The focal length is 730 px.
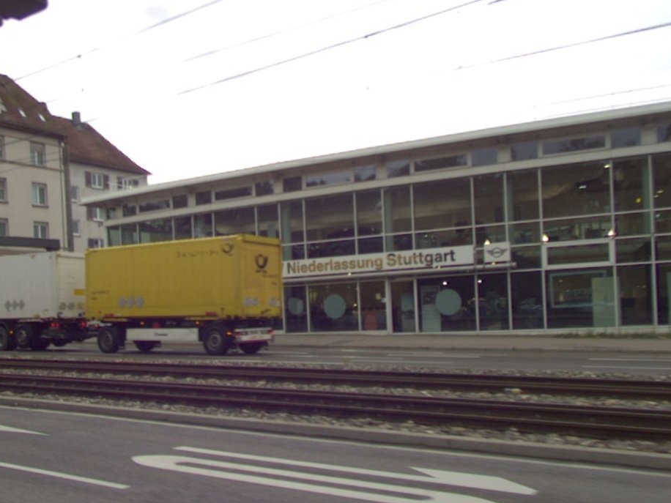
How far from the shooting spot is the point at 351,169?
34678 millimetres

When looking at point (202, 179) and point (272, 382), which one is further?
point (202, 179)

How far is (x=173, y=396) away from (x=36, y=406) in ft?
8.12

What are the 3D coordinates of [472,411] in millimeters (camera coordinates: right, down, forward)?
(1864, 2166, 10416)

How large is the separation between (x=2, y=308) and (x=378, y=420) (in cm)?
2442

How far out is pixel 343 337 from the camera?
34.4 meters

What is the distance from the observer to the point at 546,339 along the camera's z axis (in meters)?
30.6

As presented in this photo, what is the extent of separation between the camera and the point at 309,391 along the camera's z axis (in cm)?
1386

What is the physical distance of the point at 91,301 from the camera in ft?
93.0

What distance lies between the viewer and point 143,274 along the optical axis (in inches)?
1013

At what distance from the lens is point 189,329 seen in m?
25.1

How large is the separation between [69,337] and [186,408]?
18.9 m

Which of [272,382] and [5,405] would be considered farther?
[272,382]

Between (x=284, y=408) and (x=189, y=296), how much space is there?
540 inches

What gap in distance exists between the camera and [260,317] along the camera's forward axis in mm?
23299

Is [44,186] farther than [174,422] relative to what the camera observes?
Yes

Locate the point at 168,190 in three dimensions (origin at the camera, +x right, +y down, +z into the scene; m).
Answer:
(-8.74, -3.11, 37.79)

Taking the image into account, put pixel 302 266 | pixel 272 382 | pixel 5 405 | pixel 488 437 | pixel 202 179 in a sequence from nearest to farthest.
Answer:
pixel 488 437, pixel 5 405, pixel 272 382, pixel 302 266, pixel 202 179

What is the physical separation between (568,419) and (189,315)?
16789 mm

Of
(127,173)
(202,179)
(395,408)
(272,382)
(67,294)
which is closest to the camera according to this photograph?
(395,408)

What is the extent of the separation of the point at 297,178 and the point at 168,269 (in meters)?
11.9

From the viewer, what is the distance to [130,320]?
2591cm

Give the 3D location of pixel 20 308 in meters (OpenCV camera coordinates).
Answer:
(-13.14, 2.24, 28.93)
